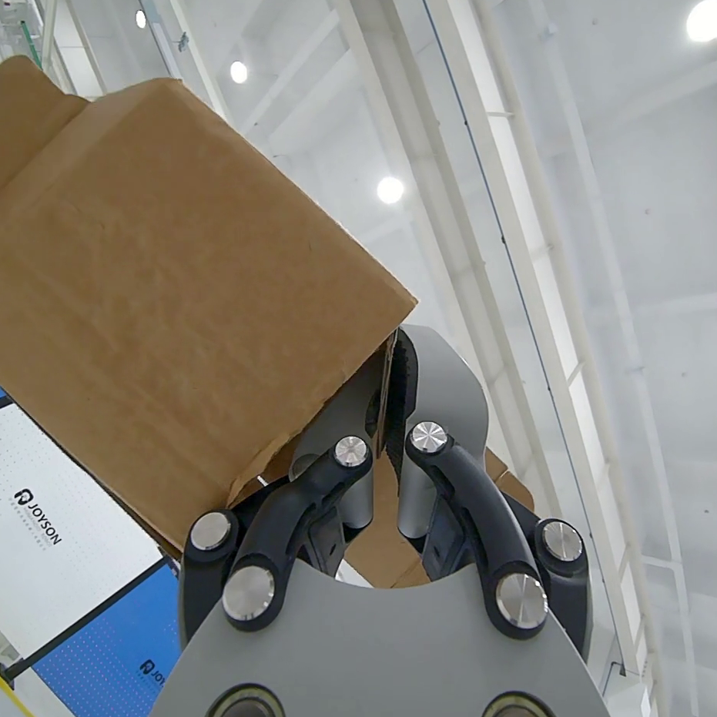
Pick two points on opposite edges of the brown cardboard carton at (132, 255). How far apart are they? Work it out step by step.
Real size ~ 8.3 cm
Edge pixels: (5, 389), (243, 139)
Size in pixels = sqrt((243 - 5)**2 + (389 - 139)**2) = 345 px
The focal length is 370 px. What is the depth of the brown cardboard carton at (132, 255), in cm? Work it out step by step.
Distance = focal length * real size / size in pixels = 370 * 8.3 / 345 = 8.9 cm
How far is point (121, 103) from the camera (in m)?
0.09
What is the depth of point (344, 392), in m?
0.10
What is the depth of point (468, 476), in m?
0.07
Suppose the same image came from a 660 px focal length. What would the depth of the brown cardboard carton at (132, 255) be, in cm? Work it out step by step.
Distance = focal length * real size / size in pixels = 660 * 8.3 / 345 = 15.9 cm
